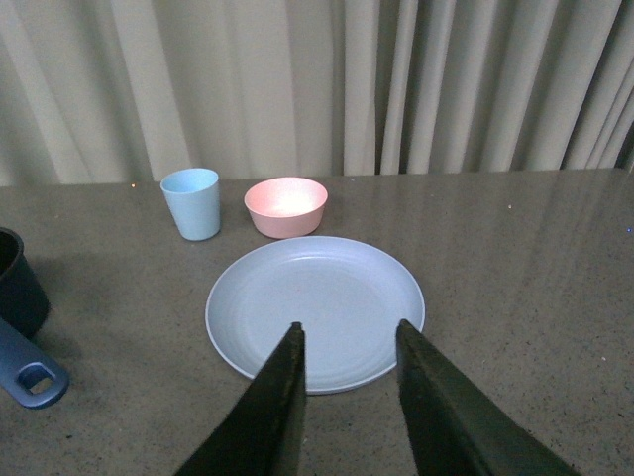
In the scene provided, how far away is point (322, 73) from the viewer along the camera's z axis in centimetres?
63.1

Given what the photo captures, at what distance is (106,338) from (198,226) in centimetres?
18.9

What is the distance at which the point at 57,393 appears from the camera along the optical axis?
25.1 cm

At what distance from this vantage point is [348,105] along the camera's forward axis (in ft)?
2.125

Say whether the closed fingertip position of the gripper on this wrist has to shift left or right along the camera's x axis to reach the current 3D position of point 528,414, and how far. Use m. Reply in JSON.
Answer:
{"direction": "right", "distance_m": 0.169}

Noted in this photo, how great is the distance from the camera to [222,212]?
621 millimetres

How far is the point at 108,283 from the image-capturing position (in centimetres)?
48.2

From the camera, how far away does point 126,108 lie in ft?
2.208

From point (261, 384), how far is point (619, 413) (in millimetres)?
382

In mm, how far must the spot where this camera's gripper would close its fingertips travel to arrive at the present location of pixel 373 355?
285

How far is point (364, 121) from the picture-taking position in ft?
2.150

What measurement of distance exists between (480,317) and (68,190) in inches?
27.41

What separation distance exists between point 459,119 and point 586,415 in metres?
0.499

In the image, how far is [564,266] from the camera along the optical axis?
1.615 ft

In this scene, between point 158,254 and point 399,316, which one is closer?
point 399,316

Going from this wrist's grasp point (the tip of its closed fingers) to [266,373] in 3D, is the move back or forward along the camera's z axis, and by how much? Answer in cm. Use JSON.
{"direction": "back", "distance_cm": 2.2}

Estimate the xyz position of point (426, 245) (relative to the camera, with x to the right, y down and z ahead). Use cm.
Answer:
(14.8, 0.4, 53.4)

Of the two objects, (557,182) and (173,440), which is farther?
(557,182)

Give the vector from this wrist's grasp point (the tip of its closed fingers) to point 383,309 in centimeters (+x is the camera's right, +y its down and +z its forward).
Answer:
(6.3, 4.9, 32.0)

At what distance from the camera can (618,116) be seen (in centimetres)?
66.1

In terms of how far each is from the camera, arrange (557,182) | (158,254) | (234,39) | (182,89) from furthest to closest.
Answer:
1. (557,182)
2. (182,89)
3. (234,39)
4. (158,254)

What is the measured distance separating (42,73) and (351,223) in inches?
20.77

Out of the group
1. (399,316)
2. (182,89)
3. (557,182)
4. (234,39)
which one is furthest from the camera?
(557,182)

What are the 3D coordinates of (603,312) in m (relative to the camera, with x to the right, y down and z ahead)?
(0.311, 0.076, 0.424)

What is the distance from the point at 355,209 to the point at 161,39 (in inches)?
15.24

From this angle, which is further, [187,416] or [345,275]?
[345,275]

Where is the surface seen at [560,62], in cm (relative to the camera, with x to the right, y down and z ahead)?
(39.2, -29.0, 63.0)
